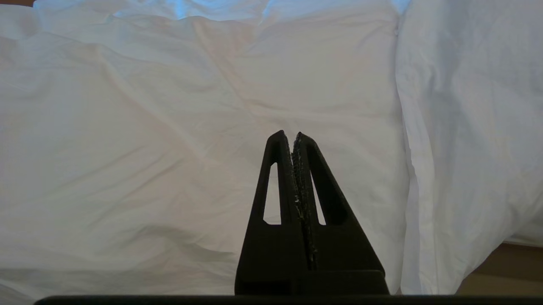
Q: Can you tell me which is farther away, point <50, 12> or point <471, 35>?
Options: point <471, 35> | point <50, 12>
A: point <50, 12>
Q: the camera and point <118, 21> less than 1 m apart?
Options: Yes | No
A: Yes
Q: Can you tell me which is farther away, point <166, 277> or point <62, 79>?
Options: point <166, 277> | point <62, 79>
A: point <62, 79>
